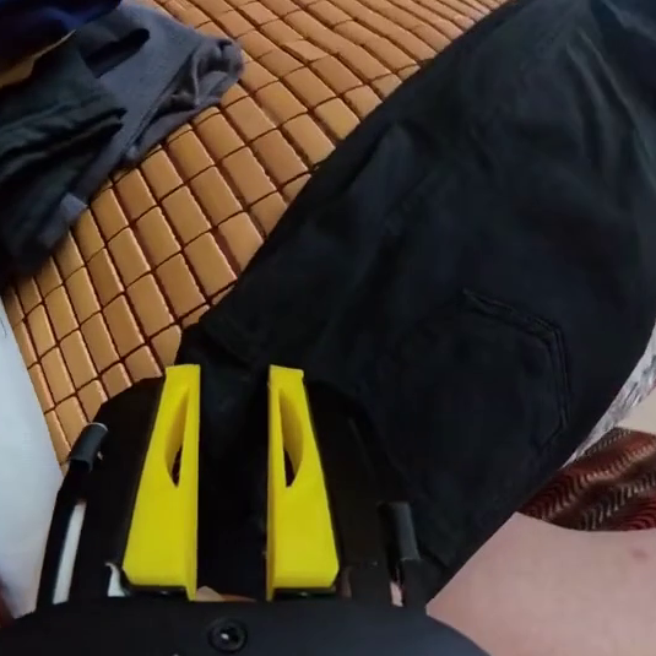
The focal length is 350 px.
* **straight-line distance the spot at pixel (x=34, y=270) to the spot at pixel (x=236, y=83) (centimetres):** 22
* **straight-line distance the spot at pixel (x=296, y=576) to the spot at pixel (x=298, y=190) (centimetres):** 21
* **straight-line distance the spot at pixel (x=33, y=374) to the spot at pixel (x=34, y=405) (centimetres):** 4
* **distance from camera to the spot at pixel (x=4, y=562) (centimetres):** 11
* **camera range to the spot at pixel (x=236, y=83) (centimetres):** 23
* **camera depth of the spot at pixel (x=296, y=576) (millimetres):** 56
